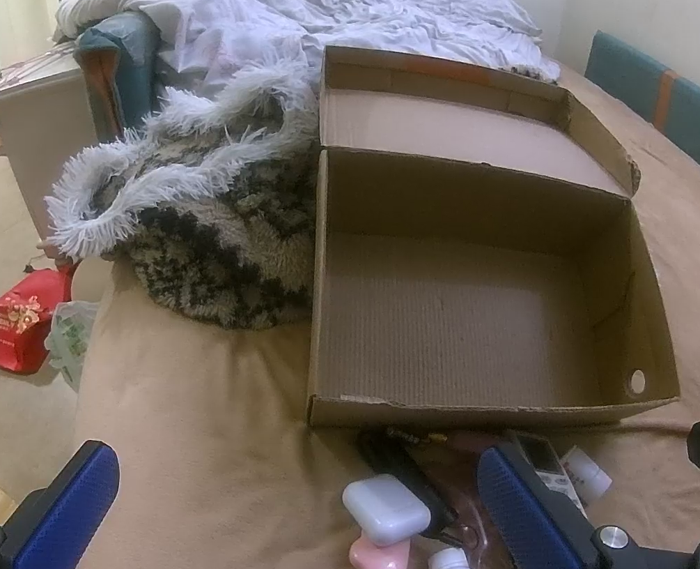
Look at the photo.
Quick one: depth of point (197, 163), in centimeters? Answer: approx. 36.9 cm
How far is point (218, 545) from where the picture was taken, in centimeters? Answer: approx. 22.7 cm
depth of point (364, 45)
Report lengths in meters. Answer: approx. 0.902 m
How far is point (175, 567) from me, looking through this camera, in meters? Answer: approx. 0.210 m
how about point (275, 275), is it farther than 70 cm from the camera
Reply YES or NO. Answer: NO
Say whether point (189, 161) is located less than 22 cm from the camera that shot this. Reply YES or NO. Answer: NO
